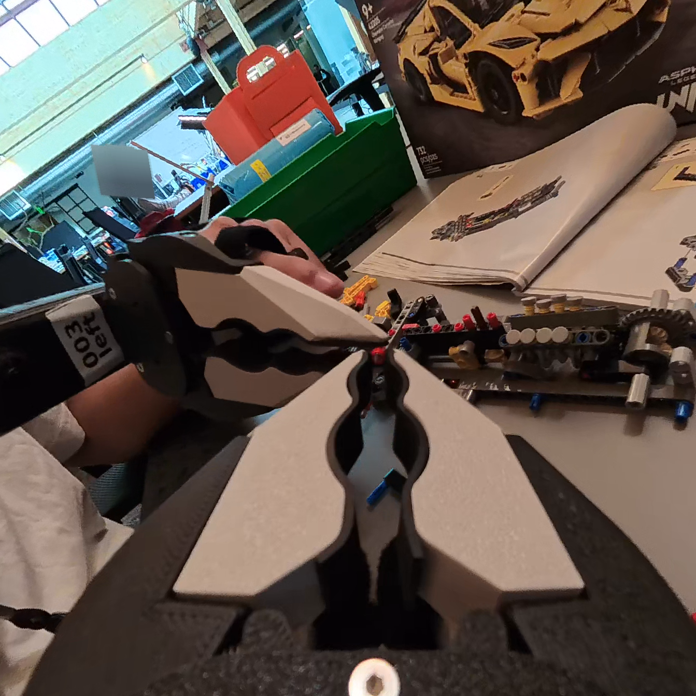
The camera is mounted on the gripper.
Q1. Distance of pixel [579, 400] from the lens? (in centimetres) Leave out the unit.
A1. 20.4

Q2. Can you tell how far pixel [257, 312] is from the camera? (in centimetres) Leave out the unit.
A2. 17.6

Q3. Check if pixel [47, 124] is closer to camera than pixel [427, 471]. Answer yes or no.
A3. No.

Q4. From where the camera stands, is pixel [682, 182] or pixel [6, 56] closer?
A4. pixel [682, 182]

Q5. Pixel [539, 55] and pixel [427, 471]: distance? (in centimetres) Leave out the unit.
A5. 47.5

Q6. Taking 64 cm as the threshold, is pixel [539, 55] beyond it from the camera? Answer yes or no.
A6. No.

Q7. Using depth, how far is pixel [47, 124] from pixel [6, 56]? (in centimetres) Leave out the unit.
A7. 63.2

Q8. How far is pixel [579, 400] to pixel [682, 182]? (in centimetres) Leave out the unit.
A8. 19.9

